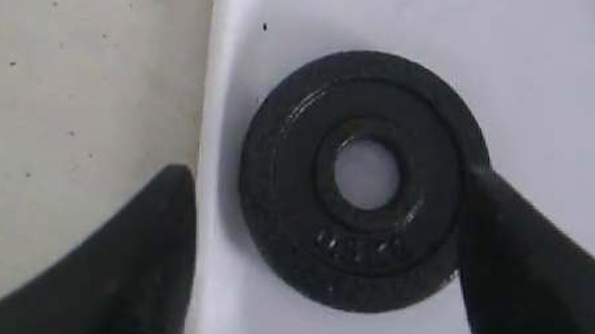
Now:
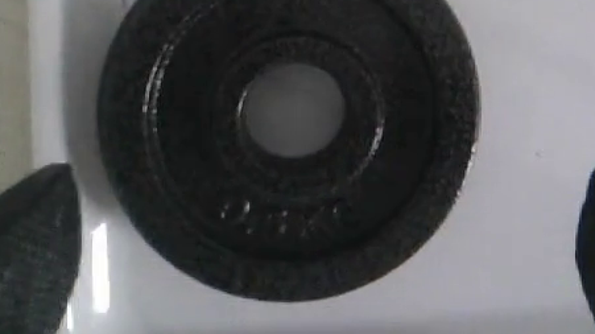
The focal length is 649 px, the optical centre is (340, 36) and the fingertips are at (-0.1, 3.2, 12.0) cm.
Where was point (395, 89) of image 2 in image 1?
[434, 158]
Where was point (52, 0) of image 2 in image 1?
[218, 93]
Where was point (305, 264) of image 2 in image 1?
[376, 280]
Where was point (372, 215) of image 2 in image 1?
[421, 249]
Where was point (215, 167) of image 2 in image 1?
[315, 205]
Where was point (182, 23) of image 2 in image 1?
[301, 103]
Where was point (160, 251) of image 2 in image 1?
[275, 263]
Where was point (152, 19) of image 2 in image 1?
[282, 100]
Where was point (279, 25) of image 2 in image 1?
[359, 110]
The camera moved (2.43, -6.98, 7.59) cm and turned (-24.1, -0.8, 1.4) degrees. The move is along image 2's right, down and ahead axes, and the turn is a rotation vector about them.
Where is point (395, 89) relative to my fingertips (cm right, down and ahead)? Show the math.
Match in image 1: (434, 158)
Lens distortion: small
With the camera's turn undone = (434, 158) rotated by (24.1, 0.8, -1.4) degrees = (444, -122)
Shift in y = -122 - 89 = -211 px
Pixels from centre = -122 - 36 = -158 px
Depth = (focal length * move down - pixels from centre * move ahead) / shift = (649 * (-6.98) - (-158) * 7.59) / (-211) = (-4530.02 - (-1199.22)) / (-211) = -3330.8 / (-211) = 15.8 cm
Right of the camera = (x - centre x) * depth / focal length = (395 - 340) * 15.8 / 649 = 1.3 cm
Down from the camera = (y - centre y) * depth / focal length = (89 - 36) * 15.8 / 649 = 1.3 cm
Offset = (right, down, depth) - fingertips = (1.3, 1.3, 15.8) - (-0.1, 3.2, 12.0) = (1.4, -1.9, 3.8) cm
Between the fingers? no
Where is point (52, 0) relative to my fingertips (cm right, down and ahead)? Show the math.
Match in image 1: (218, 93)
Lens distortion: small
With the camera's turn undone = (218, 93) rotated by (24.1, 0.8, -1.4) degrees = (219, -185)
Shift in y = -185 - 0 = -185 px
Pixels from centre = -185 - 36 = -221 px
Depth = (focal length * move down - pixels from centre * move ahead) / shift = (649 * (-6.98) - (-221) * 7.59) / (-185) = (-4530.02 - (-1677.39)) / (-185) = -2852.63 / (-185) = 15.4 cm
Right of the camera = (x - centre x) * depth / focal length = (52 - 340) * 15.4 / 649 = -6.8 cm
Down from the camera = (y - centre y) * depth / focal length = (0 - 36) * 15.4 / 649 = -0.9 cm
Offset = (right, down, depth) - fingertips = (-6.8, -0.9, 15.4) - (-0.1, 3.2, 12.0) = (-6.7, -4.1, 3.4) cm
Between the fingers? no
